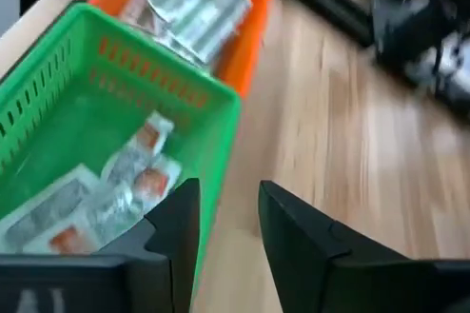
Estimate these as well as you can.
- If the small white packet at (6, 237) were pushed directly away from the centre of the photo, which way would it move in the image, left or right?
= left
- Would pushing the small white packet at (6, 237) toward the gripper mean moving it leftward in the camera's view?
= no
